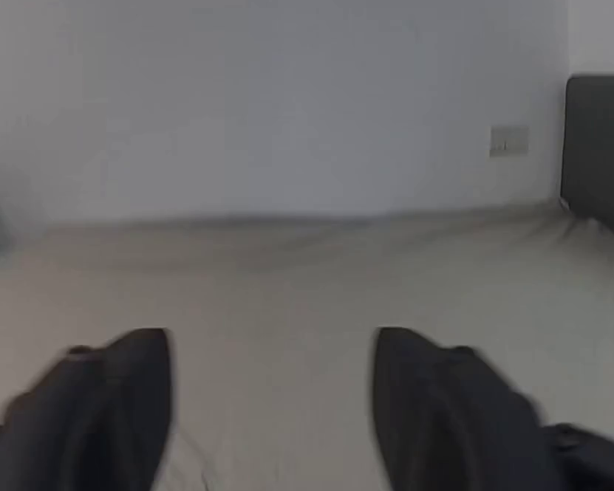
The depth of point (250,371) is seven hundred thirty-five millimetres.
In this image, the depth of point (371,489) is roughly five hundred five millimetres.
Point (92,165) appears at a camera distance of one thousand three hundred seventeen millimetres.
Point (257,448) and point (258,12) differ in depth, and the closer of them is point (257,448).
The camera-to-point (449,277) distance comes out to one thousand forty-four millimetres.
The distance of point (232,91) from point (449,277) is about eight hundred seventy-one millimetres.
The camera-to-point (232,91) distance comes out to one thousand two hundred seventy-six millimetres.
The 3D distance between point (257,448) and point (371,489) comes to one hundred sixty-nine millimetres.
